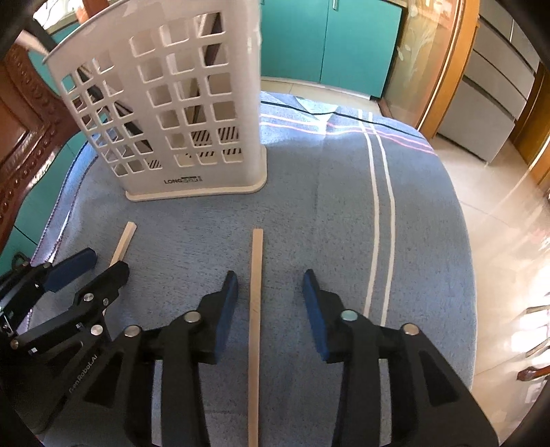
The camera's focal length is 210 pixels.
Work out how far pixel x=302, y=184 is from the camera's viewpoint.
16.6 cm
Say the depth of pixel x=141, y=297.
12.1 cm
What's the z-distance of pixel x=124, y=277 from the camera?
12.2 cm
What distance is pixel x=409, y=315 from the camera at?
10.9 cm
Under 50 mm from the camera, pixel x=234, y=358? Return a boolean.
False
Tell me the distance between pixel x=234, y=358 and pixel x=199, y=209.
11.0 cm
